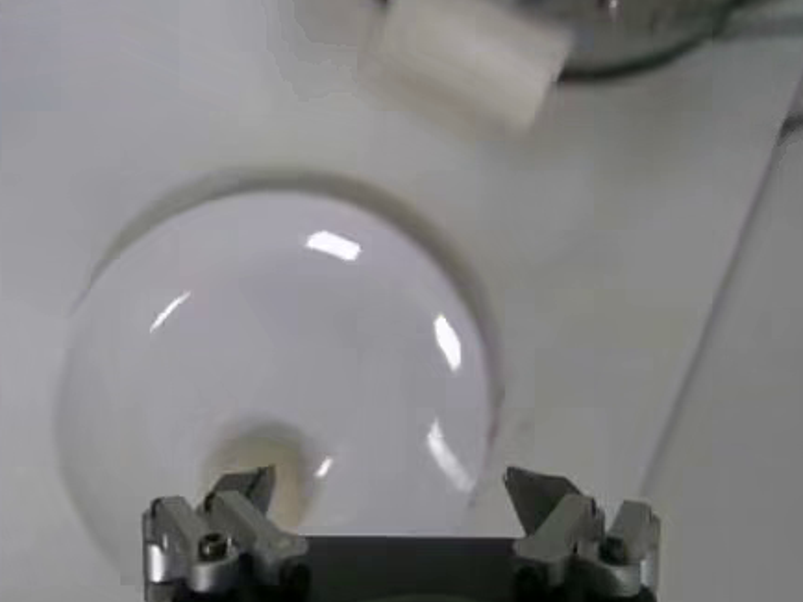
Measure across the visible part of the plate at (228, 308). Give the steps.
True size ≈ 30.4 cm
Edge pixels: (62, 395), (488, 341)
Apparent size = √((488 - 62)² + (395 - 341)²) = 429 px
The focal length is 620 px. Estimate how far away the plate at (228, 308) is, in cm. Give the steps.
Distance from the camera = focal length · true size / apparent size = 620 · 30.4 / 429 = 43.9 cm
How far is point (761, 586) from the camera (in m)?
0.456
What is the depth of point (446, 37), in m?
0.269
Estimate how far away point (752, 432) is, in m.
0.481
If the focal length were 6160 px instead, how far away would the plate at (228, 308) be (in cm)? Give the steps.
Distance from the camera = focal length · true size / apparent size = 6160 · 30.4 / 429 = 436.5 cm
